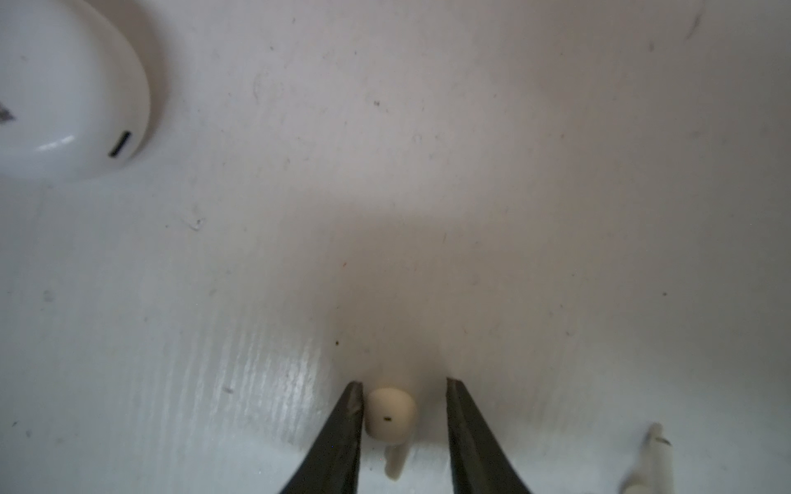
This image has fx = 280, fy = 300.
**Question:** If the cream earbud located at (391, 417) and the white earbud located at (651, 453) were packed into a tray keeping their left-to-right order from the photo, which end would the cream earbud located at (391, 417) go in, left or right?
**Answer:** left

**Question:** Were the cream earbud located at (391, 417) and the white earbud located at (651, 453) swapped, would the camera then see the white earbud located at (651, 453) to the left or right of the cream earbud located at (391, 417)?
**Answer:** left

